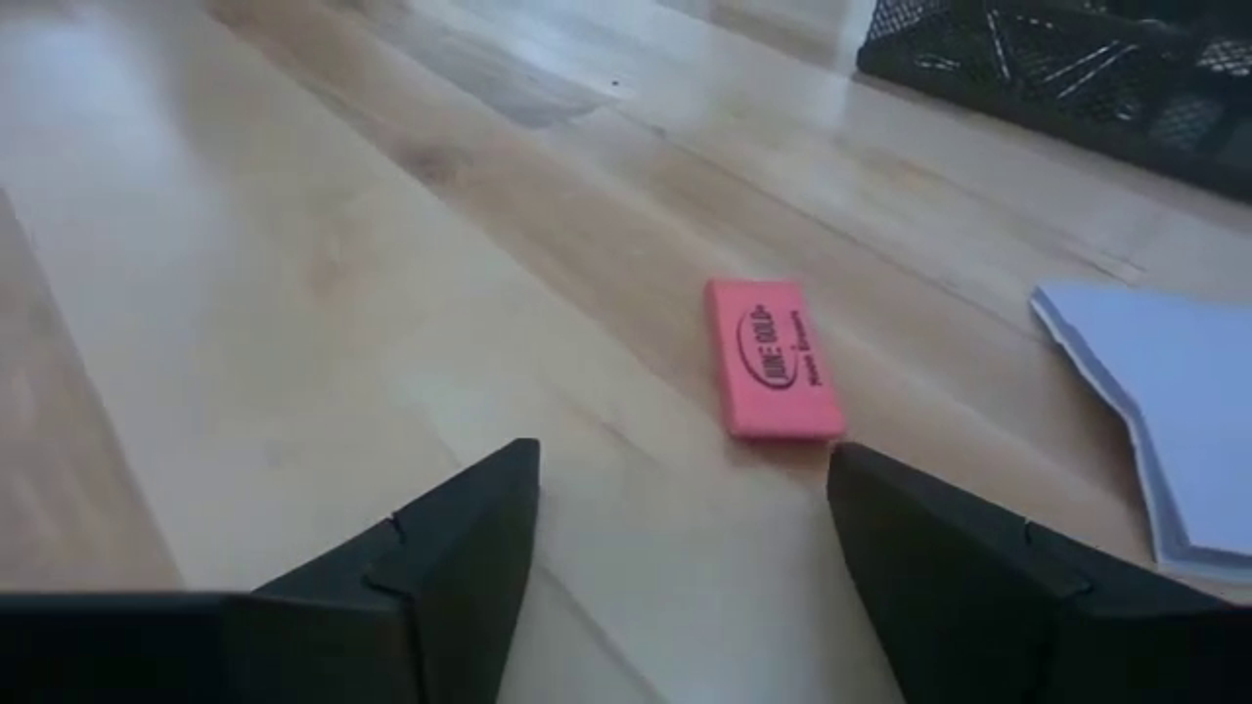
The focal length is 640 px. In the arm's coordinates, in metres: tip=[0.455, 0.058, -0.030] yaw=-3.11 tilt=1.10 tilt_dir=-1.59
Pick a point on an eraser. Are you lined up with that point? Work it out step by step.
Eraser: at (773, 356)
Going straight down, the gripper lands at: (689, 462)
Offset right in the image ~ 0.013 m
Offset up in the image ~ 0.016 m
Image right, in the arm's axes = (cos(yaw), sin(yaw)) = (cos(-3.11), sin(-3.11)) = (-1.000, -0.032)
Image up, in the arm's axes = (-sin(yaw), cos(yaw)) = (0.032, -1.000)
Move = offset right * image right + offset up * image up = 0.013 * (-1.000, -0.032) + 0.016 * (0.032, -1.000) = (-0.012, -0.016) m
Goal = tip + move = (0.455, 0.058) + (-0.012, -0.016) = (0.443, 0.042) m
Length of the move = sqrt((-0.012)**2 + (-0.016)**2) = 0.02000 m
Lined up (within 0.02 m)? 0.02000 >= 0.02, so no
